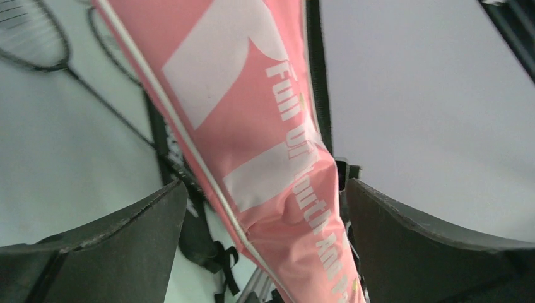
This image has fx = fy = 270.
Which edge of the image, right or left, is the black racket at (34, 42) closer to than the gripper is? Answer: Left
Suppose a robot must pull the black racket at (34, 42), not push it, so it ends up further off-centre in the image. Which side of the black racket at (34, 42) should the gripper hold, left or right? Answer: Left
